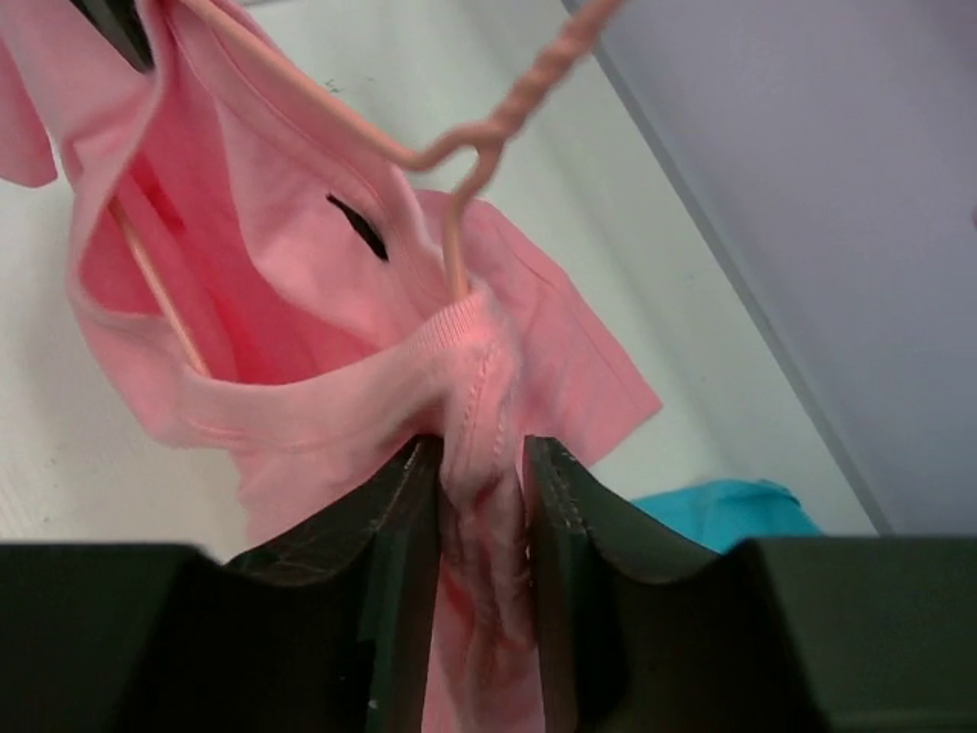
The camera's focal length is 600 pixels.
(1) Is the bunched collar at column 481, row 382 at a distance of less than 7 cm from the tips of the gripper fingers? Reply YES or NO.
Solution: YES.
